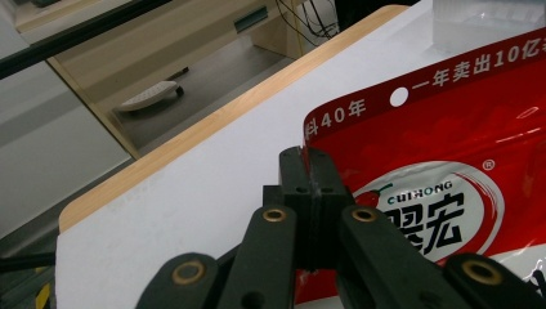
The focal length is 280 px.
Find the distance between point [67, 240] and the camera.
From the look of it, point [67, 240] is 0.36 m from the camera.
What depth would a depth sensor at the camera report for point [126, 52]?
From the viewpoint of this photo, point [126, 52] is 1.21 m away.
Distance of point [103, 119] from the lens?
The image puts point [103, 119] at a depth of 1.26 m.
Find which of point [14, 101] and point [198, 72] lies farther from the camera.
Of point [14, 101] and point [198, 72], the one farther from the camera is point [198, 72].
